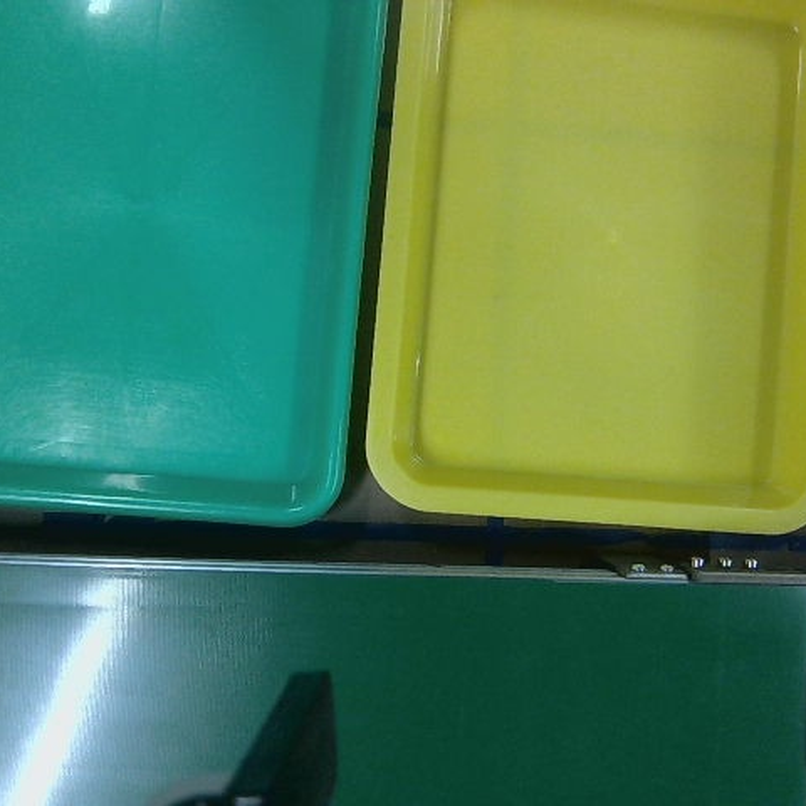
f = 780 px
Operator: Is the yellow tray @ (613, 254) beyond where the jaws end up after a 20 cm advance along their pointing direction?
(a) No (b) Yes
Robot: b
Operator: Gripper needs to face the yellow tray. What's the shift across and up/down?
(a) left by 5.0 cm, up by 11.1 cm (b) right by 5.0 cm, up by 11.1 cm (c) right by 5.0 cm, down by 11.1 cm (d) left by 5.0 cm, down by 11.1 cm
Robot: b
